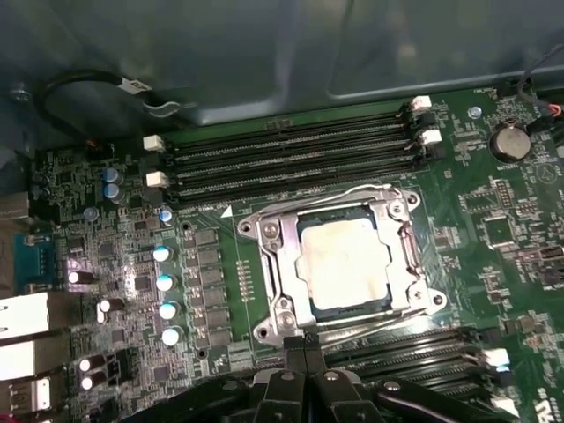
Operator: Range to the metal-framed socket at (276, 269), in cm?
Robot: 18.1 centimetres.
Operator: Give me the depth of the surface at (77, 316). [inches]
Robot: 6.9 inches.
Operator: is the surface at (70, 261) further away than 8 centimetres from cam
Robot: Yes.
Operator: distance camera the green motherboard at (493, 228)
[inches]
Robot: 7.7 inches.
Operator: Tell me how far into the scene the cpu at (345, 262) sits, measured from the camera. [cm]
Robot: 18.0 centimetres.
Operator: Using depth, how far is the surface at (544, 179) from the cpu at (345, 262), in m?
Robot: 0.132 metres.
